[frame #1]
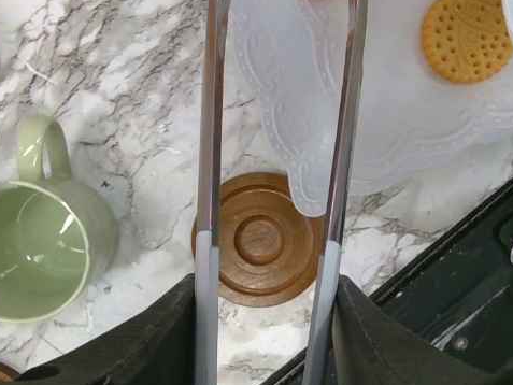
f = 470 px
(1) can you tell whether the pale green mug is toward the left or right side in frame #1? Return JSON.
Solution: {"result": "left"}
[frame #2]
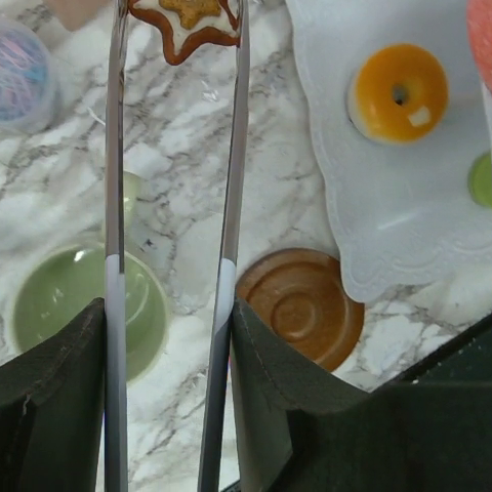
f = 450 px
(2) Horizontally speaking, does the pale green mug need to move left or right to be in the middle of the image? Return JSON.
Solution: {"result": "right"}
